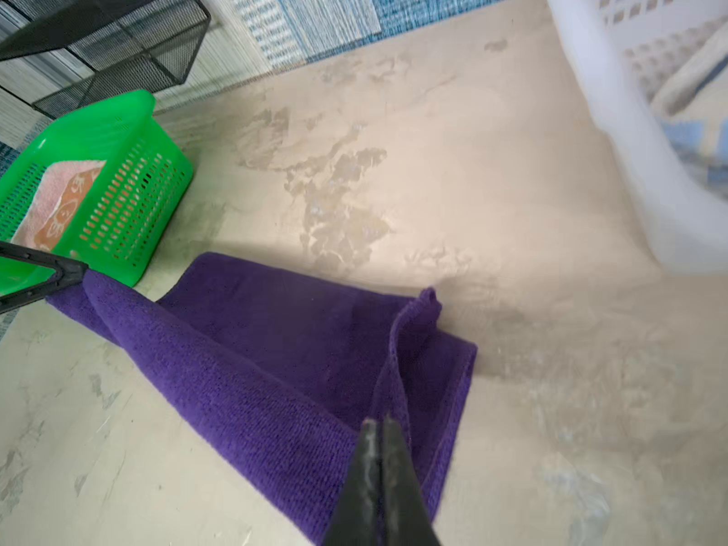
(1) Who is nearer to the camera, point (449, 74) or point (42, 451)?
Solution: Between point (449, 74) and point (42, 451), the one that comes first in depth is point (449, 74).
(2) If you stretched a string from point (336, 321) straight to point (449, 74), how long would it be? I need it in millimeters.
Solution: Measured point to point, point (336, 321) and point (449, 74) are 263 mm apart.
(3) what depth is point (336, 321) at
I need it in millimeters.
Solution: Point (336, 321) sits 246 mm from the camera.
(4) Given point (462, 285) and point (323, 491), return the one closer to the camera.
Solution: From the camera's viewpoint, the closer of point (462, 285) and point (323, 491) is point (323, 491).
